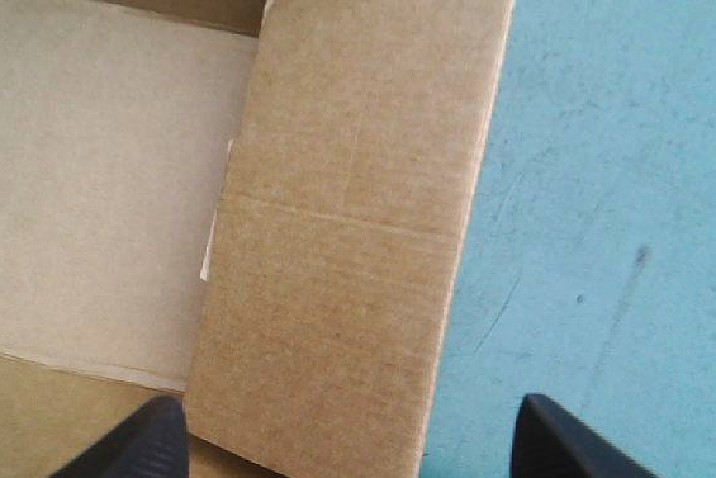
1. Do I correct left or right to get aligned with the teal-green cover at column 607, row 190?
Right for the teal-green cover at column 607, row 190.
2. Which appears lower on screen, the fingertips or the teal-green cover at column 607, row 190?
In the image, the fingertips appear lower than the teal-green cover at column 607, row 190.
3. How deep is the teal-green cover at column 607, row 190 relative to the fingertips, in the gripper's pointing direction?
Approximately 20.5 cm.
